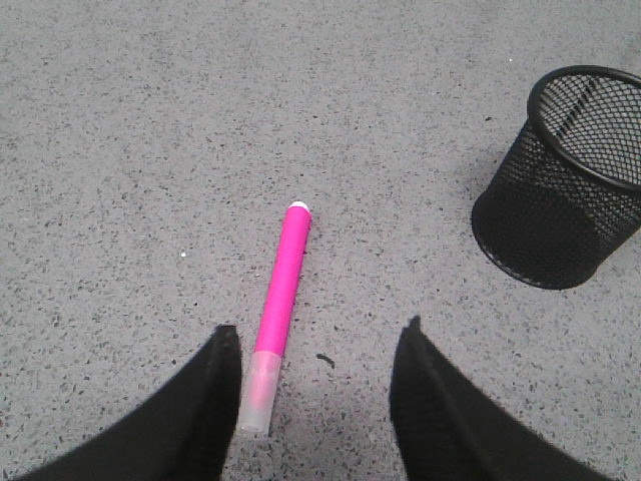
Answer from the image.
From the viewpoint of this photo, the spot at pixel (538, 129) is 240 millimeters away.
Between the spot at pixel (516, 308) and the bin at pixel (560, 189), the object deeper in the scene is the spot at pixel (516, 308).
Out of the speckled grey table at pixel (150, 121) and the pen at pixel (281, 310), closest to the camera is the pen.
